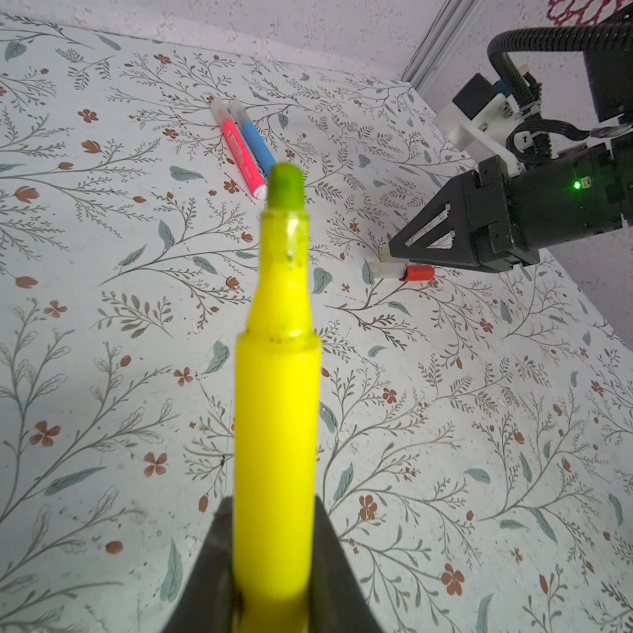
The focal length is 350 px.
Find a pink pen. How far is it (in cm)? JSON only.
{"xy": [238, 148], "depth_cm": 37.0}
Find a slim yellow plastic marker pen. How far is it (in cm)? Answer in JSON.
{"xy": [280, 344], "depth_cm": 5.7}
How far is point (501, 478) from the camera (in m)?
0.304
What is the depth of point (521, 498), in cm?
30.1
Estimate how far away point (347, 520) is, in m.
0.237
